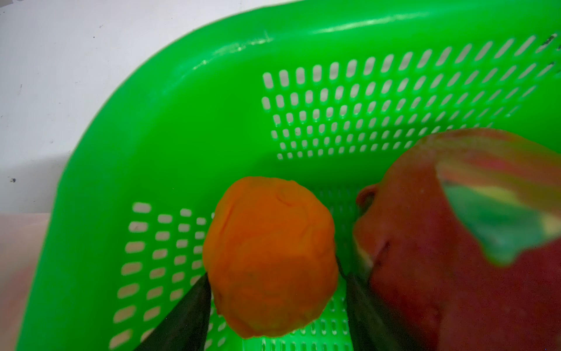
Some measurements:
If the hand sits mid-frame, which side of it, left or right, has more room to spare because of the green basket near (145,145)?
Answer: Right
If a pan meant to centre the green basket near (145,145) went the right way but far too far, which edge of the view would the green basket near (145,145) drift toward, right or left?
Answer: Right
